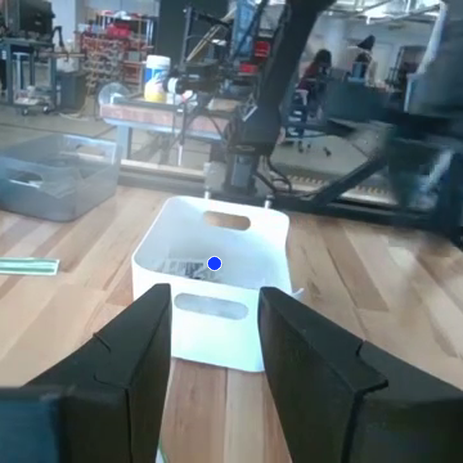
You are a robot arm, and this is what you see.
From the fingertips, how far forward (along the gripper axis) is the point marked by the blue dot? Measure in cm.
36.6 cm.
